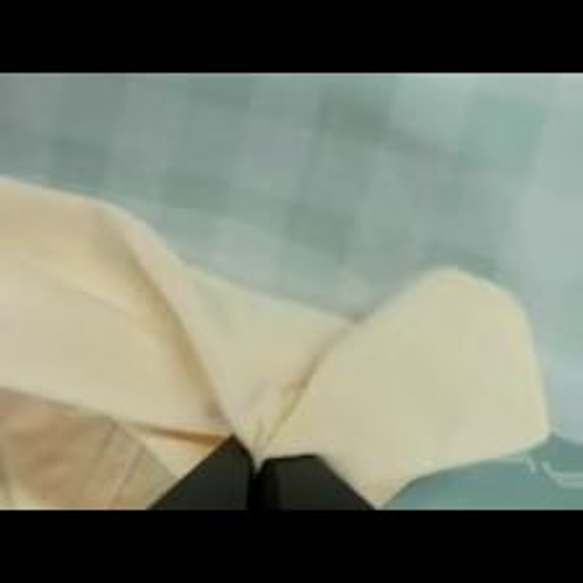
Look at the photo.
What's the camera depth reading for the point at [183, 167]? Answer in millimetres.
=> around 356 millimetres
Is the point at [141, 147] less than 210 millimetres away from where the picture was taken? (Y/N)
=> N
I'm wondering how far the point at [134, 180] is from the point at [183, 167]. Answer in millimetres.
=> around 33 millimetres
